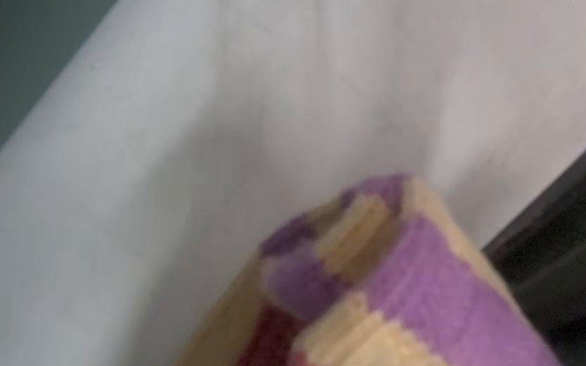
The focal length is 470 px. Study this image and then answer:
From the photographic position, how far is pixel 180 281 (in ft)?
0.33

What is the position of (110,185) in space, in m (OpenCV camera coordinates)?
(-0.034, 0.001, 0.102)

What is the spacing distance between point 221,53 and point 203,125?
0.053 ft

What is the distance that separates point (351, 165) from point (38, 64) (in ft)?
0.20

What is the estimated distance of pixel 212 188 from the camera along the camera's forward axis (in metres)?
0.11

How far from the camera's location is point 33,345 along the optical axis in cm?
9.5

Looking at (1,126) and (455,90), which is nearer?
(1,126)

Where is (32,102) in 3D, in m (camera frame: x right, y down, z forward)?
(-0.045, -0.013, 0.098)

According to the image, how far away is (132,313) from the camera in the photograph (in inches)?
3.88

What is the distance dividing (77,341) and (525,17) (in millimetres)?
135

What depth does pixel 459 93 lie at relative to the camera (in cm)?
12.2

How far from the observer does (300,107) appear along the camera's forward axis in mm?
113

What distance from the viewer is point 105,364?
0.10 meters

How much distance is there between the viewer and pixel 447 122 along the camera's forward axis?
0.393ft

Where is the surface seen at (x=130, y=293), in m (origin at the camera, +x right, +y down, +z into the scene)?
(-0.030, 0.020, 0.099)

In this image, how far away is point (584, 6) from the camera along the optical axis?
0.450 feet

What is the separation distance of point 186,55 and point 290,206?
3.7cm

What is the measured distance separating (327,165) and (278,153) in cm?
1.1

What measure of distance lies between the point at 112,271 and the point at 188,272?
0.044 ft
